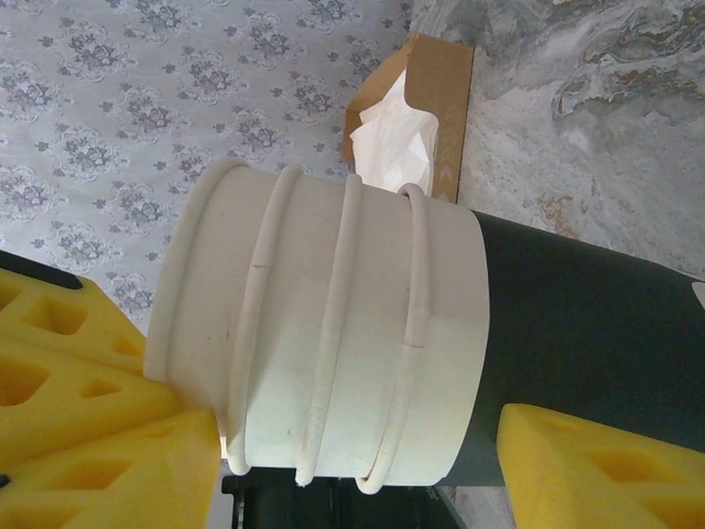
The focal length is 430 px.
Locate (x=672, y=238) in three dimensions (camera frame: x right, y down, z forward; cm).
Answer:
(12.9, -1.1, 17.2)

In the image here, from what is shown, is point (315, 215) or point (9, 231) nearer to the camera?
point (315, 215)

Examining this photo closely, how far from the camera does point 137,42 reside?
1.634 feet

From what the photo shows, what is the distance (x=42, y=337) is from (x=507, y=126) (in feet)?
0.950

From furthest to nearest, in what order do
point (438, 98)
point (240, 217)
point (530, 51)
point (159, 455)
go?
point (438, 98)
point (530, 51)
point (240, 217)
point (159, 455)

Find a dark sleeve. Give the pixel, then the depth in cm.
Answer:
[573, 331], 9.7 cm

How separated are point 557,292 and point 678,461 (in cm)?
4.2

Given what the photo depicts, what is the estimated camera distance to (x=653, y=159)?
18.4cm

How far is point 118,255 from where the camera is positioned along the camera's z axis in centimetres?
54.1

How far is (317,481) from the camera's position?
0.306 meters

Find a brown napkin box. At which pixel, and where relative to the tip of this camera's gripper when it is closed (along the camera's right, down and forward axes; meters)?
(424, 99), offset (0.054, -0.165, 0.244)

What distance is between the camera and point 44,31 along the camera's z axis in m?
0.474

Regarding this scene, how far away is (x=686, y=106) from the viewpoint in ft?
0.567

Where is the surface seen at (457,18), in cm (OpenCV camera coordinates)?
(9.4, -22.5, 38.8)

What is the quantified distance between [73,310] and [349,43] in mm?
552

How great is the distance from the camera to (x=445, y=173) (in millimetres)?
346

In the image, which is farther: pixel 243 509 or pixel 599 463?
pixel 243 509

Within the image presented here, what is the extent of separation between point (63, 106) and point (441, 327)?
571 mm

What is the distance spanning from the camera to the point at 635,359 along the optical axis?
0.320 feet
